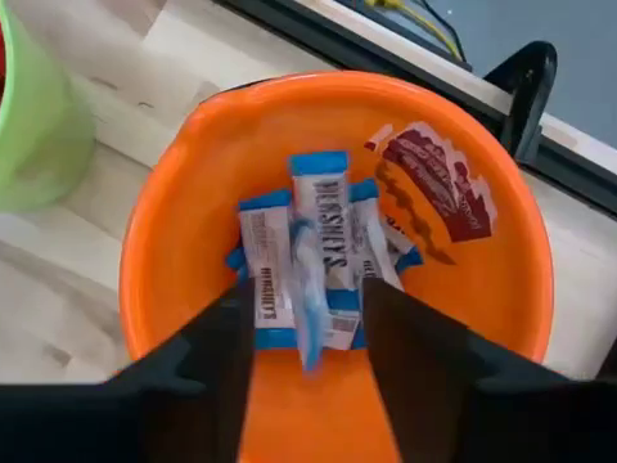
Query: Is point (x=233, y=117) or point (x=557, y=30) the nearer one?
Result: Point (x=233, y=117)
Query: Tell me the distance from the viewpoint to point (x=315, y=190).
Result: 23.2 cm
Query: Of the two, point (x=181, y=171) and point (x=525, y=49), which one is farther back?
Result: Point (x=525, y=49)
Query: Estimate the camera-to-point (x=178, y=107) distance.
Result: 29.6 cm
